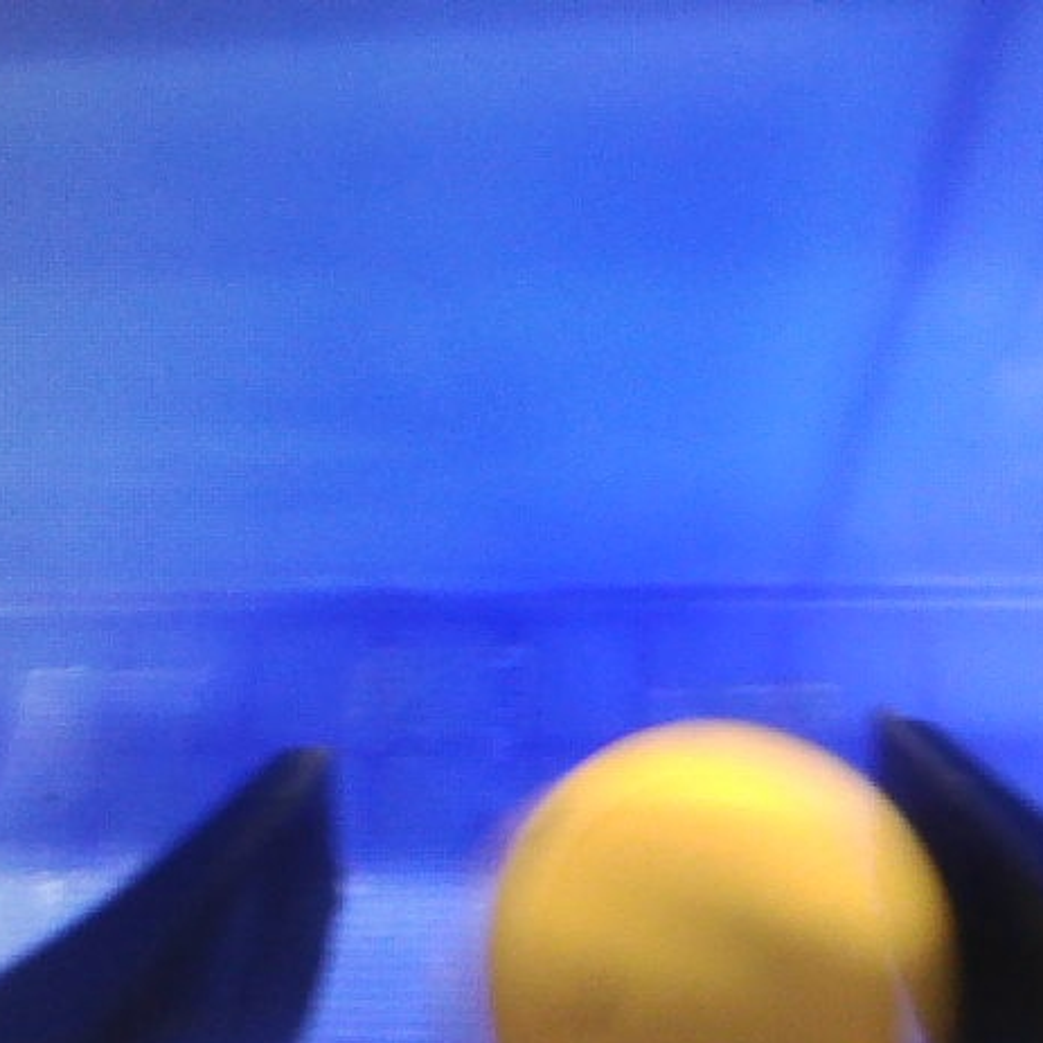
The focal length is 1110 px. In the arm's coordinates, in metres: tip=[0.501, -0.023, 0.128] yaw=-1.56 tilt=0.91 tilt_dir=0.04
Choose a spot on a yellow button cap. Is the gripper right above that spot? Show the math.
Yellow button cap: pixel (712, 902)
Going straight down, the gripper lands at: (609, 819)
Error right in the picture ≈ 0.009 m
Error up in the picture ≈ -0.013 m
Picture right, in the arm's axes = (cos(yaw), sin(yaw)) = (cos(-1.56), sin(-1.56)) = (0.011, -1.000)
Picture up, in the arm's axes = (-sin(yaw), cos(yaw)) = (1.000, 0.011)
Move = error right · picture right + error up · picture up = 0.009 · (0.011, -1.000) + (-0.013) · (1.000, 0.011) = (-0.013, -0.009) m
Goal = tip + move = (0.501, -0.023) + (-0.013, -0.009) = (0.488, -0.032) m
Distance to move = √((-0.013)² + (-0.009)²) = 0.016 m
Lined up (within 0.02 m)? 0.016 < 0.02, so yes
